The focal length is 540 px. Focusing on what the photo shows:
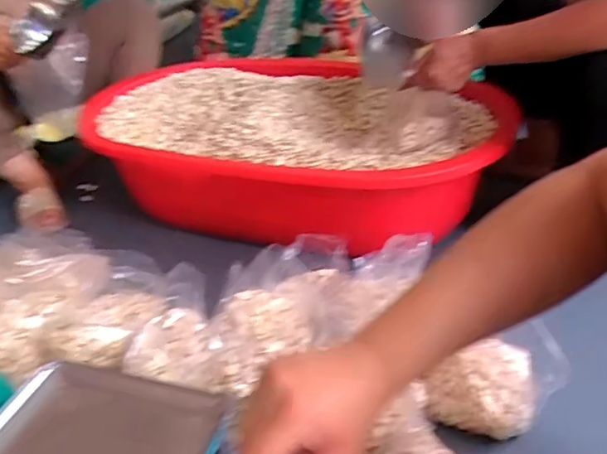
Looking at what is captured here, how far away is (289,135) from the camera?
43.14 inches

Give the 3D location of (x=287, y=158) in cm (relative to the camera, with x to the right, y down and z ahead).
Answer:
(-3.0, -12.8, 101.7)

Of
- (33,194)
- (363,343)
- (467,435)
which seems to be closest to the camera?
(363,343)

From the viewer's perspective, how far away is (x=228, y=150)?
3.496 ft

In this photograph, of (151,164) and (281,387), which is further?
(151,164)

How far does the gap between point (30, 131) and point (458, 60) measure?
1.058m

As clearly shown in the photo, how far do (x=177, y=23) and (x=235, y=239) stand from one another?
182.7 centimetres

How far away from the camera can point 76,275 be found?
0.959 m

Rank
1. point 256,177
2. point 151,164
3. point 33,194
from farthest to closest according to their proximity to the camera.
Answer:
point 33,194, point 151,164, point 256,177

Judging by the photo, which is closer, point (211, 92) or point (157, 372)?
point (157, 372)

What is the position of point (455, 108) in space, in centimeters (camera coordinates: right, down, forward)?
(32.6, -25.3, 116.3)

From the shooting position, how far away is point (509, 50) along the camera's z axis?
84.2cm

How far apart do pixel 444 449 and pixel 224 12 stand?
1.448m

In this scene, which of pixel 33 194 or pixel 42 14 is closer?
pixel 42 14

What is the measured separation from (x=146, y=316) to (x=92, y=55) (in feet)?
2.525

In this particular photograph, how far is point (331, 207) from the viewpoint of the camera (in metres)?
0.984

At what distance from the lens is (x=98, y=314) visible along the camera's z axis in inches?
33.15

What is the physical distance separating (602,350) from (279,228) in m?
0.660

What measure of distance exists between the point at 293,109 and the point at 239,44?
0.666 meters

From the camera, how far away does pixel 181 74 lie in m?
1.464

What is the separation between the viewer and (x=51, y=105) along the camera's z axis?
1.288m

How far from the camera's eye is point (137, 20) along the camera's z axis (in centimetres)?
144.8

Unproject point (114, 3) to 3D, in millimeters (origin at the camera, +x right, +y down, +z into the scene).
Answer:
(-471, -557, 1353)
